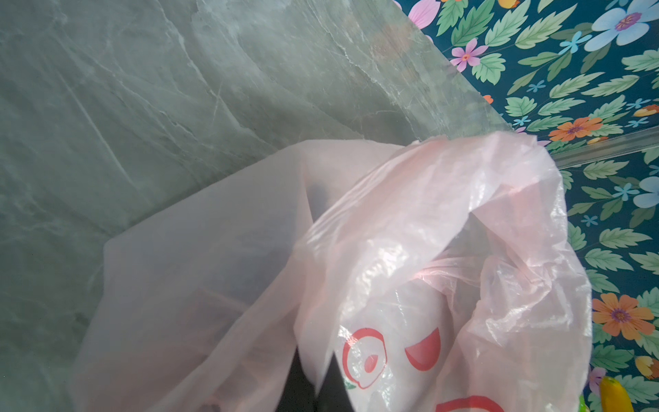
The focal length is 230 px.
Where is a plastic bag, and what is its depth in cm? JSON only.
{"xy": [431, 282], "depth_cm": 25.3}
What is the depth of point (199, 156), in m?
0.154
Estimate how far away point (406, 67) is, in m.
0.318
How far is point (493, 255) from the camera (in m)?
0.216
